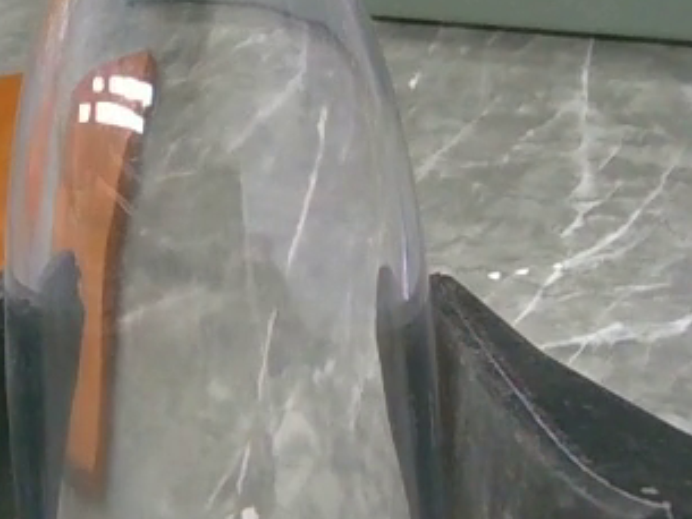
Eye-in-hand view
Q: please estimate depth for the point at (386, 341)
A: about 124 mm
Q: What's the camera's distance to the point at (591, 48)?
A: about 448 mm
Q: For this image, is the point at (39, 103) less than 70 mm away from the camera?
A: no
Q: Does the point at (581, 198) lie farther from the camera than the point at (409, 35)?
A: no
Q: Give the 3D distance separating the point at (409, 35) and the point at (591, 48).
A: about 88 mm
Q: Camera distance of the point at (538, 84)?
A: about 444 mm
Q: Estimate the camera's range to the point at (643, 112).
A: about 422 mm
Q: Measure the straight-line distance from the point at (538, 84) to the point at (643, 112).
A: about 48 mm
